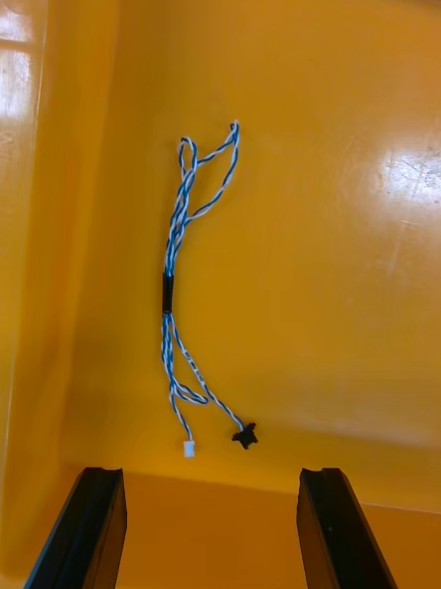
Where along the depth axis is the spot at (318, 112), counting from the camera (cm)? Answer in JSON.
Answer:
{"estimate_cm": 18.2}
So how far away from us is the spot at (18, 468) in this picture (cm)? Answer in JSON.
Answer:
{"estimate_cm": 16.1}
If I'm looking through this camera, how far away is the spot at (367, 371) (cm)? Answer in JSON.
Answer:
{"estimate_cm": 22.0}
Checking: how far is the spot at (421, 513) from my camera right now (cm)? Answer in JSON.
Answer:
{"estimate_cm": 24.8}
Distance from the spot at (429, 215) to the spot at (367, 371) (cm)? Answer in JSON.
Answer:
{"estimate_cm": 8.9}
